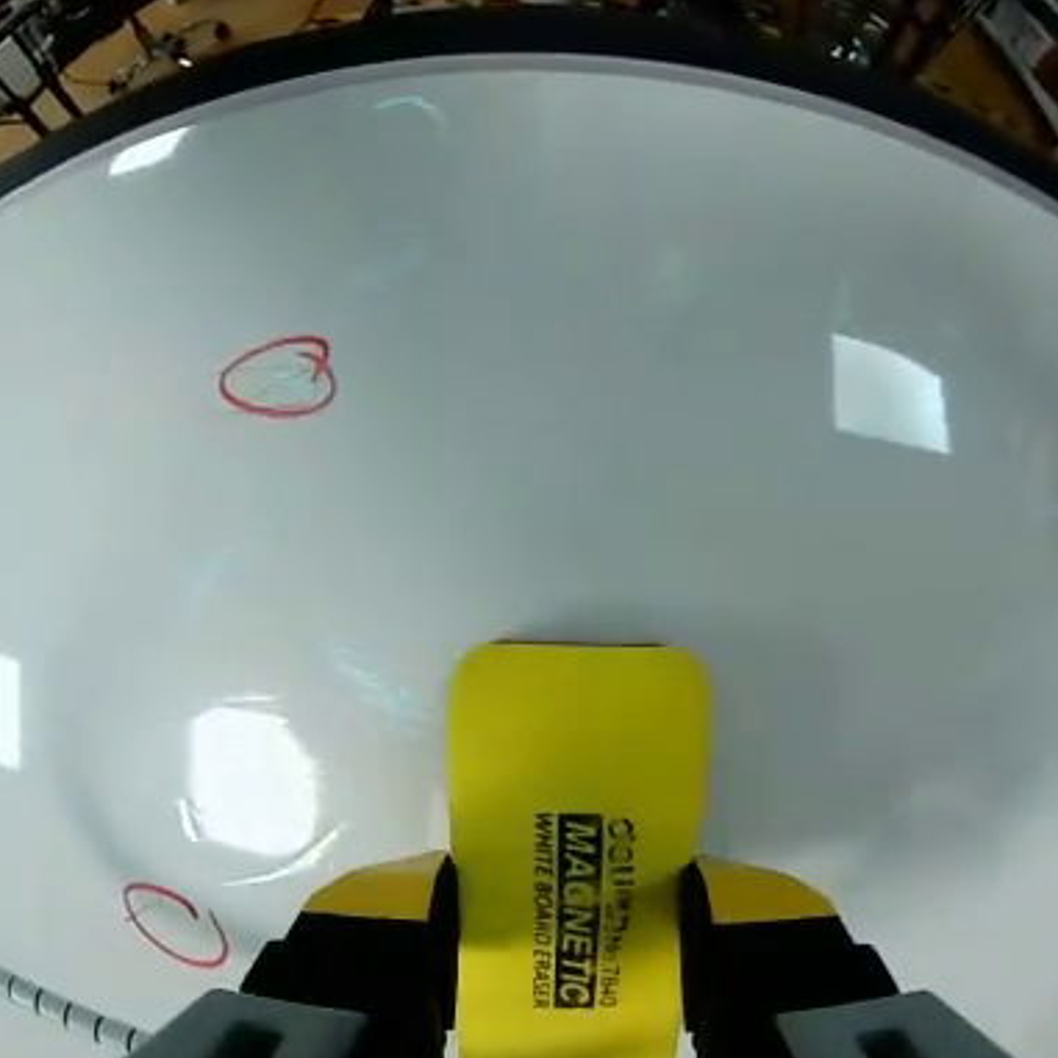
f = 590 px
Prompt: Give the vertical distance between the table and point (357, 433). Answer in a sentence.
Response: It's 0 millimetres up.

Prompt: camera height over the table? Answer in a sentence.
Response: The camera is at 134 millimetres.

